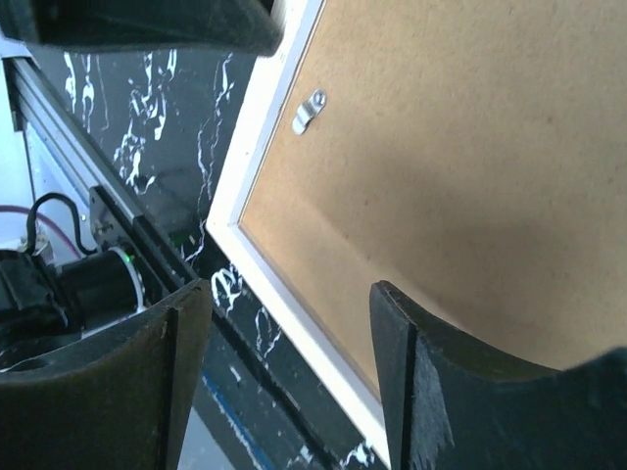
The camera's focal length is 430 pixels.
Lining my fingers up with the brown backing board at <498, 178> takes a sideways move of 6.5 cm to the right.
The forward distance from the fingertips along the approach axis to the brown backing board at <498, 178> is 1.4 cm.
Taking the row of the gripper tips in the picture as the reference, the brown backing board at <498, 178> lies above it.
